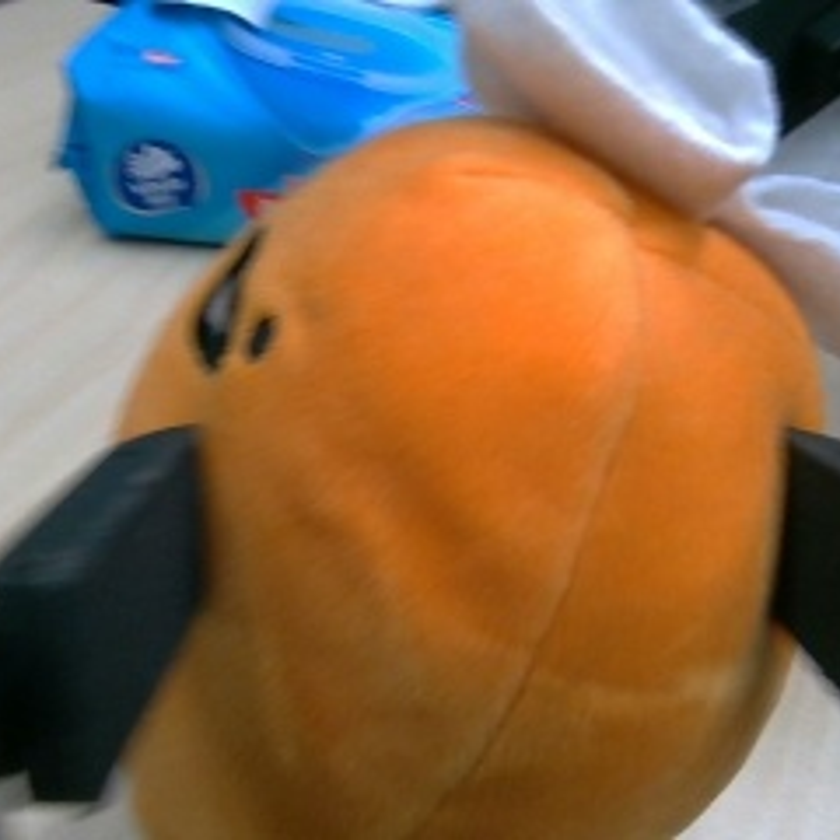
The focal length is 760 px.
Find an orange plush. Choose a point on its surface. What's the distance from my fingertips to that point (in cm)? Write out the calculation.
Where the fingertips would meet: pixel (477, 470), depth ≈ 11.4 cm
Orange plush: pixel (481, 362), depth ≈ 7.7 cm
Forward = object depth − fingertip depth = 7.7 − 11.4 = -3.7 cm
Right of the fingertips ≈ -0.3 cm
Down from the fingertips ≈ -1.3 cm
Straight-line distance = √(forward² + right² + down²) = √((-3.7)² + (-0.3)² + (-1.3)²) = 3.9 cm
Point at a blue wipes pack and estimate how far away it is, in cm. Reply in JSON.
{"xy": [225, 99], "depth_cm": 26.8}
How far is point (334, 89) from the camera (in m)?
0.270
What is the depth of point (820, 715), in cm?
17.9
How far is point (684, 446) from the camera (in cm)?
8.2
